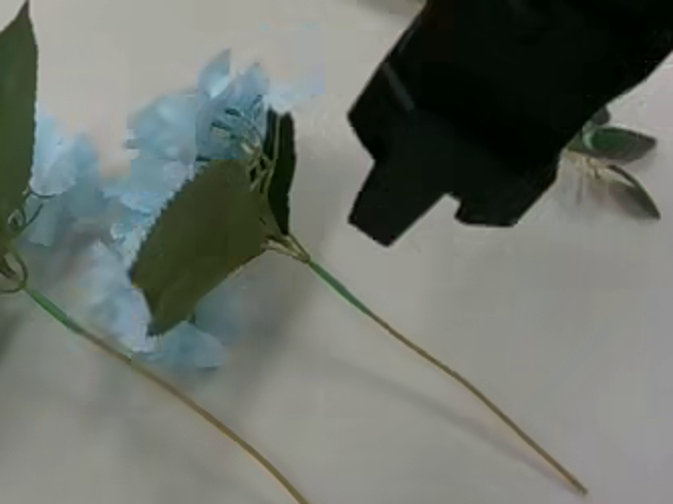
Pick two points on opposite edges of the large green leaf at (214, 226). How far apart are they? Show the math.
True size ≈ 7.1 cm
Opposite edges: (141, 291), (254, 191)
Apparent size = √((254 - 141)² + (291 - 191)²) = 151 px
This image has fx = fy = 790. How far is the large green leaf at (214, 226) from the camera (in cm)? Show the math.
Depth = focal length × true size / apparent size = 790 × 7.1 / 151 = 37.1 cm
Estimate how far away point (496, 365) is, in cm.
42.8
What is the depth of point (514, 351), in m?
0.44
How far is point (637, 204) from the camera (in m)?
0.53
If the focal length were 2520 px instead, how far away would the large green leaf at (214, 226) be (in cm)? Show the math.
Depth = focal length × true size / apparent size = 2520 × 7.1 / 151 = 118.5 cm
